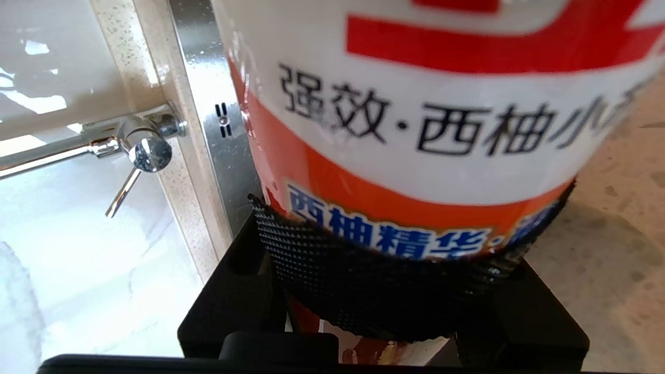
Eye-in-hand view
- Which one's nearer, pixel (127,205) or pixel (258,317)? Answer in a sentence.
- In the depth comparison of pixel (127,205) and pixel (258,317), the closer one is pixel (258,317).
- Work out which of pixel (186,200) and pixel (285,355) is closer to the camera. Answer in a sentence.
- Comparing pixel (186,200) and pixel (285,355), the smaller distance from the camera belongs to pixel (285,355).
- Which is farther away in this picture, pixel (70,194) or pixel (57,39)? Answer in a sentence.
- Ranking pixel (70,194) and pixel (57,39) by depth, the farther comes out as pixel (70,194).
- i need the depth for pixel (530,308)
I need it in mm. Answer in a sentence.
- Pixel (530,308) sits 80 mm from the camera.
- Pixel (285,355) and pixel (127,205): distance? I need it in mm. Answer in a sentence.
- The estimated distance from pixel (127,205) to pixel (285,355) is 571 mm.
